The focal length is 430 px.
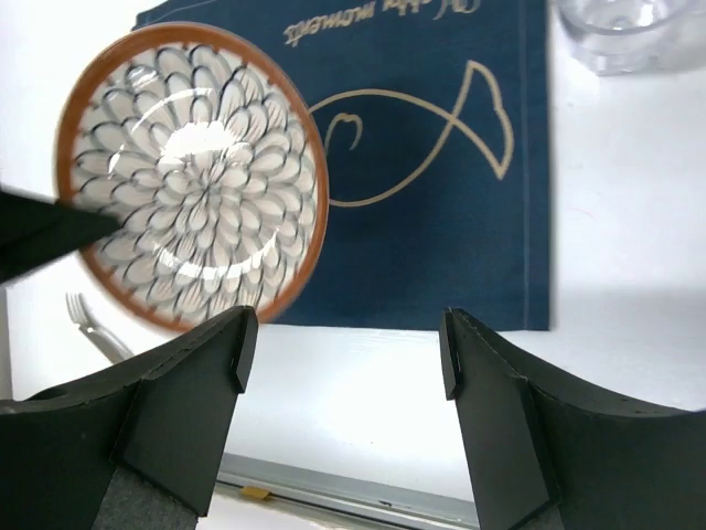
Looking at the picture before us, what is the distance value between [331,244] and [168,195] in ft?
0.486

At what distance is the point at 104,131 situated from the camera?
0.994ft

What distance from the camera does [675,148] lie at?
29.2cm

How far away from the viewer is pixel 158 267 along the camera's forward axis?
326mm

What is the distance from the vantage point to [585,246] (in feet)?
1.043

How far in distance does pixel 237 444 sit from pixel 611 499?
483mm

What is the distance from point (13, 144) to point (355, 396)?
0.653 m

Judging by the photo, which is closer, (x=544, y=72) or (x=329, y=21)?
(x=544, y=72)

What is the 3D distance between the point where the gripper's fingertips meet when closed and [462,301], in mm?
226

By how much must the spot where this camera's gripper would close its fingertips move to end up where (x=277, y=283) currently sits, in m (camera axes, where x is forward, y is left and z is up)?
(0.149, 0.053, 0.004)

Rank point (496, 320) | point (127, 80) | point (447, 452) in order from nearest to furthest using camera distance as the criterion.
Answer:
point (127, 80), point (496, 320), point (447, 452)

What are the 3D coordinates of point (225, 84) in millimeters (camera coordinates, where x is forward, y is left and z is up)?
(290, 92, 119)

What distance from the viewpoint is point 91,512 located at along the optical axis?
6.9 cm

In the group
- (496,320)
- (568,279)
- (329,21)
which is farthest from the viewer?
(329,21)

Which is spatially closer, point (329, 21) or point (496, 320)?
point (496, 320)

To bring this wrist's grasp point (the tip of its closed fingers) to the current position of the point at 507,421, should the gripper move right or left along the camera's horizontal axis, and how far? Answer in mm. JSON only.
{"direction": "right", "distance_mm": 35}

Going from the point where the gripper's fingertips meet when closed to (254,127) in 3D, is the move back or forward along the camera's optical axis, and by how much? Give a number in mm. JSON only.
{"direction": "forward", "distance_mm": 148}

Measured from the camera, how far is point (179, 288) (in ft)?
1.059

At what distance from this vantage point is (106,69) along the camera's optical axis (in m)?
0.286

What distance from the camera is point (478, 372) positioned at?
108mm

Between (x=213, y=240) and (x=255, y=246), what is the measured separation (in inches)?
1.39

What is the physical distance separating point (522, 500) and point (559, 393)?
0.84 inches

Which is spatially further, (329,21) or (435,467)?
(329,21)

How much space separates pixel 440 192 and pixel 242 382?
262 millimetres

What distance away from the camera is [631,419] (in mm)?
47

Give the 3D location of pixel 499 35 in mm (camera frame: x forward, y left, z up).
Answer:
(338, -108, 178)

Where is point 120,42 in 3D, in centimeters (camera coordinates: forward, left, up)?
(27.7, 15.7, 14.2)
